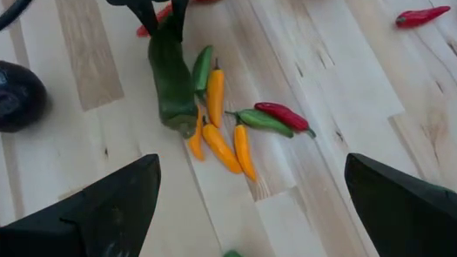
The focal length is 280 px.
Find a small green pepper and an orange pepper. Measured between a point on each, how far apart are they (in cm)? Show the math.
Small green pepper: pixel (253, 117), depth ≈ 27.6 cm
Orange pepper: pixel (217, 79), depth ≈ 28.6 cm
Difference across the image ≈ 5.2 cm
Depth difference = 28.6 - 27.6 = 1.0 cm
Straight-line distance = sqrt(difference across the image^2 + depth difference^2) = sqrt(5.2^2 + 1.0^2) = 5.3 cm
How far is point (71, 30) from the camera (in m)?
0.317
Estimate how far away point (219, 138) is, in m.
0.271
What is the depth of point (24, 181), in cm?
27.8
